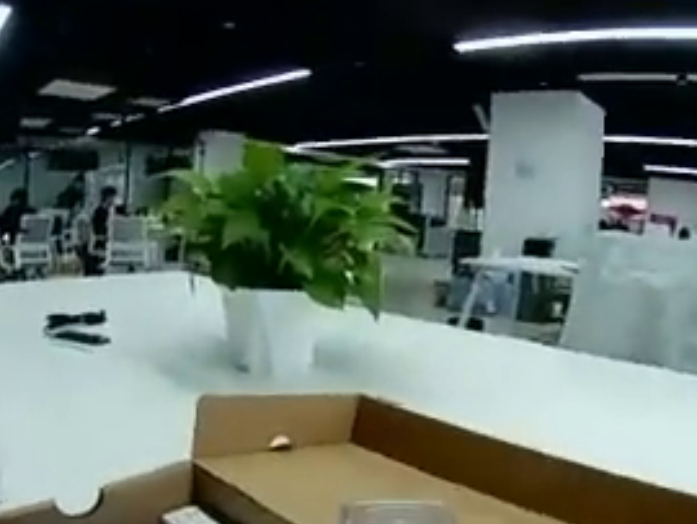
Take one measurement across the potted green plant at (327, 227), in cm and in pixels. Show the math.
Physical size ~ 27.2 cm
Edge pixels: (220, 283), (388, 197)
Size in pixels = sqrt((388 - 220)**2 + (283 - 197)**2) = 189 px
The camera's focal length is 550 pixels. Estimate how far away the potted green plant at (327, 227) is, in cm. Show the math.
Distance = focal length * physical size / size in pixels = 550 * 27.2 / 189 = 79.2 cm
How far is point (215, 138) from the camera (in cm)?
516.4
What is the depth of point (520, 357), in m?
1.008
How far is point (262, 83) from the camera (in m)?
4.976
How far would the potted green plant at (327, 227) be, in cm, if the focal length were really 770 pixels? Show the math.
Distance = focal length * physical size / size in pixels = 770 * 27.2 / 189 = 110.8 cm
